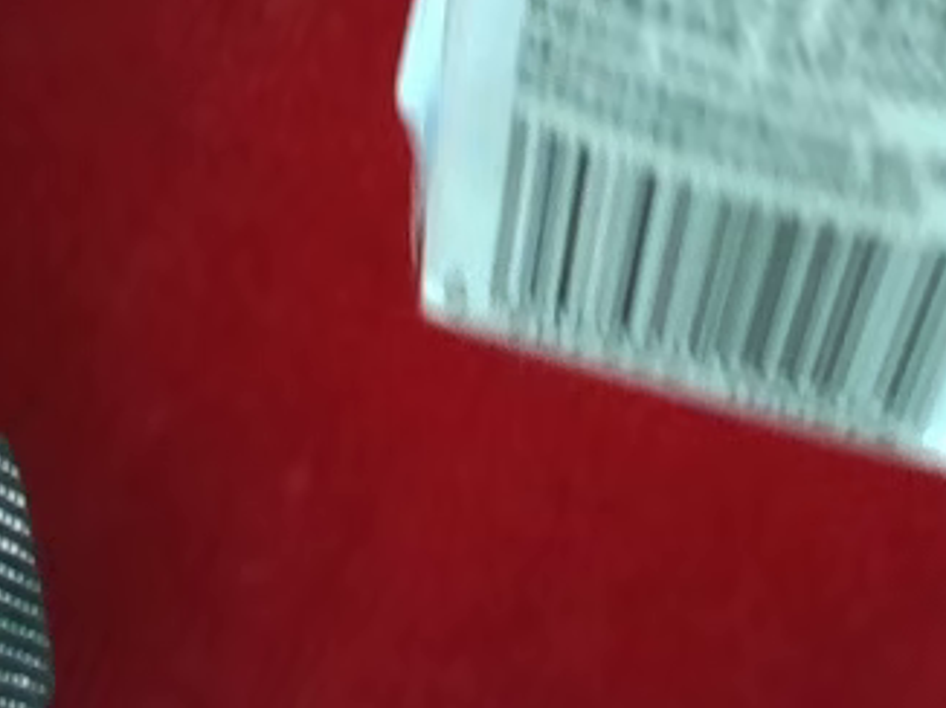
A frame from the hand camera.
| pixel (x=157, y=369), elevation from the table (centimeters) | 0.0 |
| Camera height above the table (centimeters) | 35.7 |
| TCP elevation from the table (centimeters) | 23.6 |
